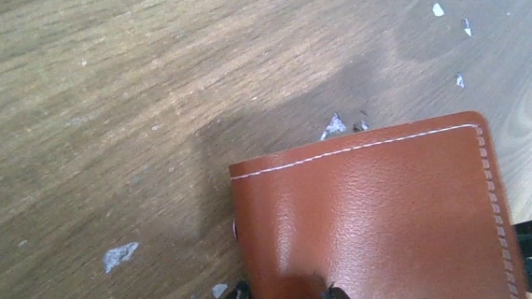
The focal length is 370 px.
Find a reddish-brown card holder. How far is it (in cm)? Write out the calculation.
Location: (393, 213)
Opposite edges: (250, 284), (519, 255)
Size in the image = sqrt((519 - 250)^2 + (284 - 255)^2) = 271 px
Real size: about 7.1 cm
Depth = focal length * real size / size in the image = 370 * 7.1 / 271 = 9.7 cm
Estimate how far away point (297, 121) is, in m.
0.111
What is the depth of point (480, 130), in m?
0.097
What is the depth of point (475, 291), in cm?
9.5
